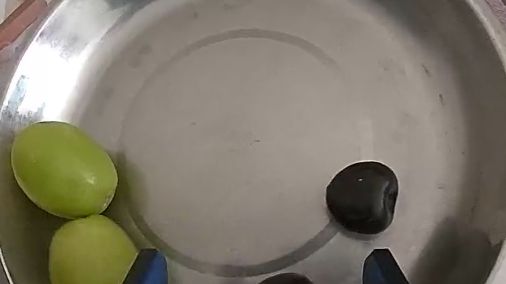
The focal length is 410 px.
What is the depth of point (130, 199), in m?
0.177
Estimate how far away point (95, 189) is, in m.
0.156
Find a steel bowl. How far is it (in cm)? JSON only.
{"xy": [243, 52], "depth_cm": 19.0}
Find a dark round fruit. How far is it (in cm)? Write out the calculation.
Location: (363, 195)
Endpoints: (354, 232), (367, 161)
Size in the image = sqrt((367 - 354)**2 + (232 - 161)**2) = 72 px
True size ~ 2.6 cm
Distance = focal length * true size / size in the image = 410 * 2.6 / 72 = 14.8 cm
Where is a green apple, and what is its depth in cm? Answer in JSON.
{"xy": [60, 167], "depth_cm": 15.1}
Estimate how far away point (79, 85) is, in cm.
19.5
